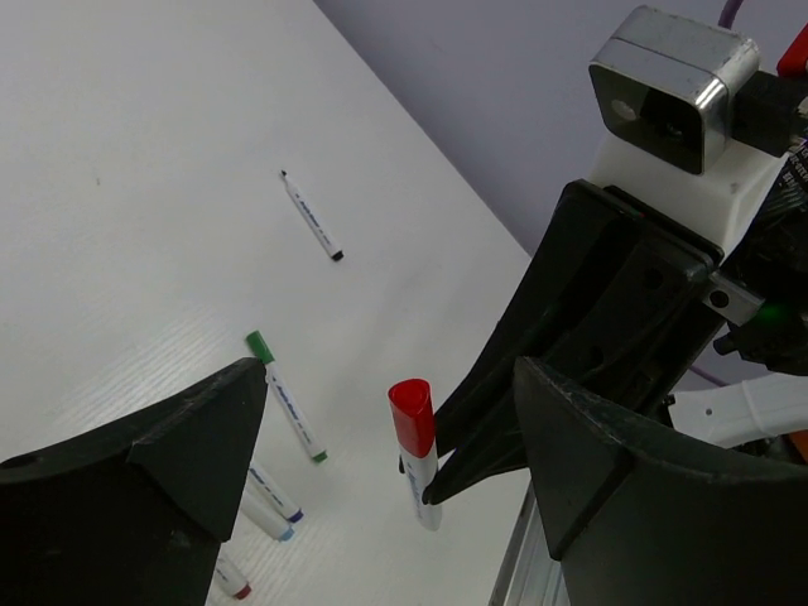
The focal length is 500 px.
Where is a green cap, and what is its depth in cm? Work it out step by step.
Pixel: (256, 341)
Opposite edges: (251, 334), (268, 363)
Apparent size = √((268 - 251)² + (363 - 334)²) = 34 px
Actual size ≈ 2.9 cm
Distance = focal length · actual size / apparent size = 500 · 2.9 / 34 = 42.6 cm
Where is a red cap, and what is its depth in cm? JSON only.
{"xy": [410, 400], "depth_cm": 14.7}
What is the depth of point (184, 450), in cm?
9.8
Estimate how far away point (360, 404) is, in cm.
45.8
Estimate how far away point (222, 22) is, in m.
0.560
